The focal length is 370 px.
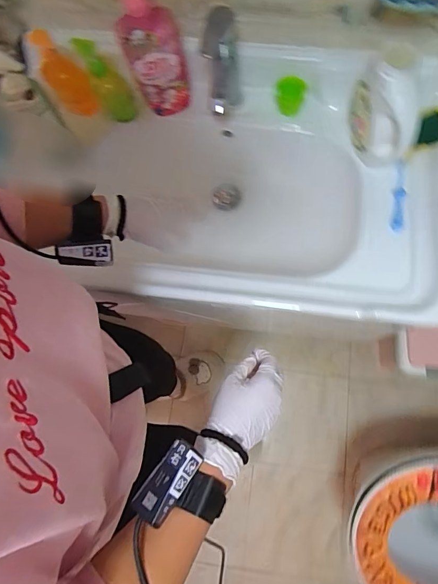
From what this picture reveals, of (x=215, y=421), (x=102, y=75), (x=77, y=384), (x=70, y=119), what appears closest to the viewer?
(x=77, y=384)

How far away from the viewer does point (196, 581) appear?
1213mm

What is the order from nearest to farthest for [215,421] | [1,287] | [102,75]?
[1,287], [215,421], [102,75]

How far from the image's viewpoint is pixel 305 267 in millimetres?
784

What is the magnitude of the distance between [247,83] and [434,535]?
120.4 centimetres

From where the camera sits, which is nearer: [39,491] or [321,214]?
[39,491]

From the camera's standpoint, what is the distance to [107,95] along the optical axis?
2.198 feet

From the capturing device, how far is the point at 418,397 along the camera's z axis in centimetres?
125.5

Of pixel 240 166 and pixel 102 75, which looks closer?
pixel 102 75

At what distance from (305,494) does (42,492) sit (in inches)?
46.40

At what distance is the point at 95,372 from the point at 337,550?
116.4 centimetres

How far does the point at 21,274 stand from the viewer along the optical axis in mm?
326

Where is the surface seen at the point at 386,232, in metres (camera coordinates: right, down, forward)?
(0.327, -0.119, 0.691)

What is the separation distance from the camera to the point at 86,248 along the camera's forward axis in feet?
1.645

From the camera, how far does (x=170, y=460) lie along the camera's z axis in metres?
0.370

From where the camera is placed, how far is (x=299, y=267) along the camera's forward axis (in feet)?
2.589

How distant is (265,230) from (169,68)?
0.366 m

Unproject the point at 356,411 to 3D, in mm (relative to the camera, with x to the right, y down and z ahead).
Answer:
(493, 411, 1332)

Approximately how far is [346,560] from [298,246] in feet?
3.314

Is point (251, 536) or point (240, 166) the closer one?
point (240, 166)

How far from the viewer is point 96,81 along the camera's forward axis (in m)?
0.644

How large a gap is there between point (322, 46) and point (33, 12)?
532mm

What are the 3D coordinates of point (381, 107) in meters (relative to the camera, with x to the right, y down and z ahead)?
(0.255, -0.292, 0.539)
